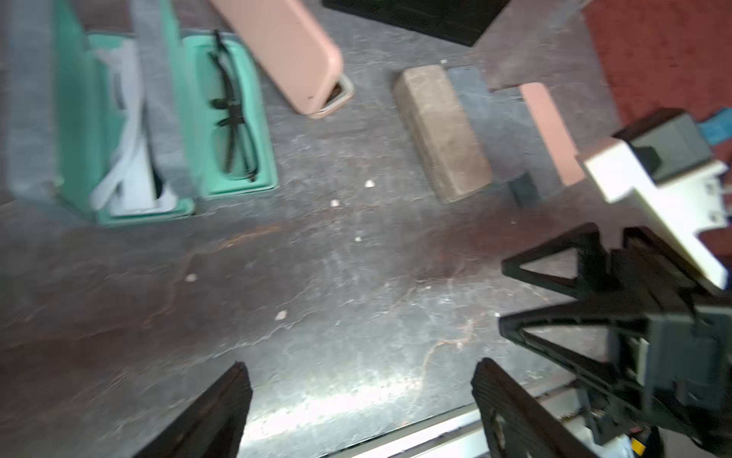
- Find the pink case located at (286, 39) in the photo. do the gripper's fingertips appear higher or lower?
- In the photo, the gripper's fingertips appear lower than the pink case located at (286, 39).
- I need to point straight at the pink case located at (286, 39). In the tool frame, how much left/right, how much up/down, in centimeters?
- The gripper should go 6.9 cm left and 12.5 cm up.
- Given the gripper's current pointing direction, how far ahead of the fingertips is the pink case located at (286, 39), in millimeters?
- Approx. 216 mm.
